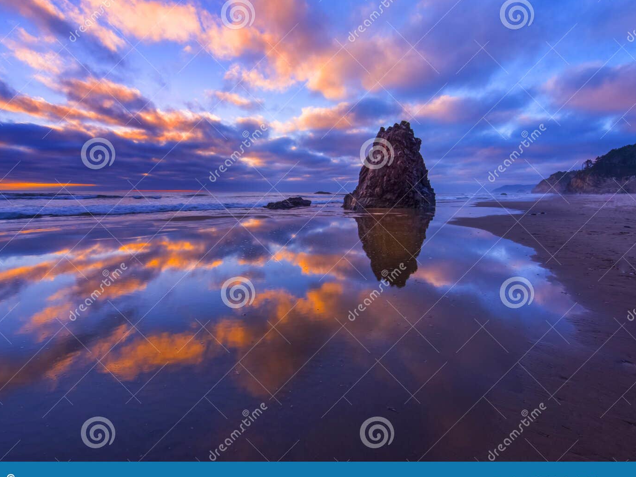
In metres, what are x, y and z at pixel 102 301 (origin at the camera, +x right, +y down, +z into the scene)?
(-5.68, 1.65, 6.97)

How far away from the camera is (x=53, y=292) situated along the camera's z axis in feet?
24.4

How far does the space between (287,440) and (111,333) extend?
450 centimetres

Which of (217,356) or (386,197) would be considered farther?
(386,197)

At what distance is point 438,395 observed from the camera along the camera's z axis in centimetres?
388

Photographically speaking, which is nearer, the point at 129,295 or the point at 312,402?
the point at 312,402

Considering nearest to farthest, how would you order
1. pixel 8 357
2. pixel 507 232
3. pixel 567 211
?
pixel 8 357, pixel 507 232, pixel 567 211

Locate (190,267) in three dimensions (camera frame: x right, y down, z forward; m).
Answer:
(-4.67, 1.03, 9.78)

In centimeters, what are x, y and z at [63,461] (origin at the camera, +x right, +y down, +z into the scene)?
(-293, 256, 307)

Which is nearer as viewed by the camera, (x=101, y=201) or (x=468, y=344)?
(x=468, y=344)

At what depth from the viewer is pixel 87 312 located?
6.37 metres

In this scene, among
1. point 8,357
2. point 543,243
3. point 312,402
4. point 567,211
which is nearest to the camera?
point 312,402

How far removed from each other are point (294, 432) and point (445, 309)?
15.8 ft

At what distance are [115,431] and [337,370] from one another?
301 centimetres

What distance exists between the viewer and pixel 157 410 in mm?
3521

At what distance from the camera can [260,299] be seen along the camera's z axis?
7172 millimetres

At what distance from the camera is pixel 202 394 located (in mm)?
3839

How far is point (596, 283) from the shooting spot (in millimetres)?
8304

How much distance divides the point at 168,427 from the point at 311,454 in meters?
1.79

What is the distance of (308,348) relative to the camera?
4997 millimetres

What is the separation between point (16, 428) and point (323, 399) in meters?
3.80

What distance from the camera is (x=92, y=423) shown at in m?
3.40

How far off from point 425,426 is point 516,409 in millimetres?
1292
